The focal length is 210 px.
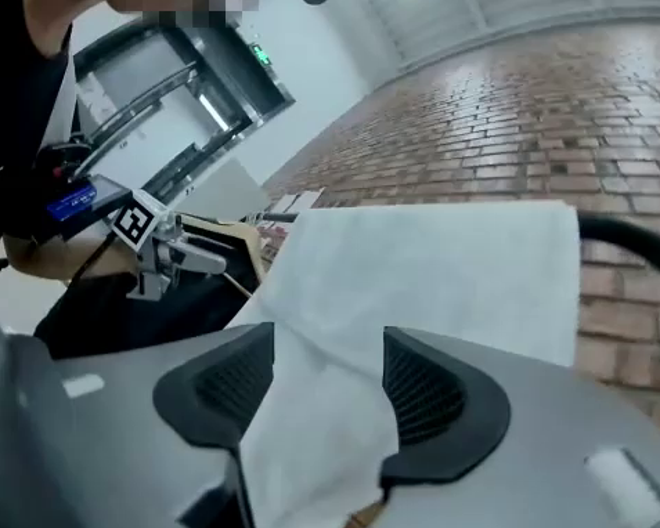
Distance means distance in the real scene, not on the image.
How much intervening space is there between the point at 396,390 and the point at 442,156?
2.458ft

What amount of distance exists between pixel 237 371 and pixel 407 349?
0.205 ft

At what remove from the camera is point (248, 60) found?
173.8cm

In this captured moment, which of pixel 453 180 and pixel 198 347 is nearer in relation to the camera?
pixel 198 347

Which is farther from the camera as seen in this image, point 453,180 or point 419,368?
point 453,180

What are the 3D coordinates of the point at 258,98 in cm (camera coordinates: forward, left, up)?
(198.1, 89.9, 198.7)

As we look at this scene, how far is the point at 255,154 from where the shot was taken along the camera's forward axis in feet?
7.220

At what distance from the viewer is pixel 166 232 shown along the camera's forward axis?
255mm

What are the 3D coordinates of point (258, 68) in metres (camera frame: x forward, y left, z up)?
(1.827, 0.920, 2.394)

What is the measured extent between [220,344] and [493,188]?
0.581 meters

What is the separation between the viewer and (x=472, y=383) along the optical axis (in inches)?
1.70

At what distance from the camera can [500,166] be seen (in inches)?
16.51

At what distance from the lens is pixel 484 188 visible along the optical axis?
0.419 metres

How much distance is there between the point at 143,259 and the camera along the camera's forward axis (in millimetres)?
239

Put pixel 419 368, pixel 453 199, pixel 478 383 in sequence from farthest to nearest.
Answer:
pixel 453 199 > pixel 419 368 > pixel 478 383

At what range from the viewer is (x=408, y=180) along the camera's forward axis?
62.9 cm

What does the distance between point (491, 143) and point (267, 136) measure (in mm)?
2451
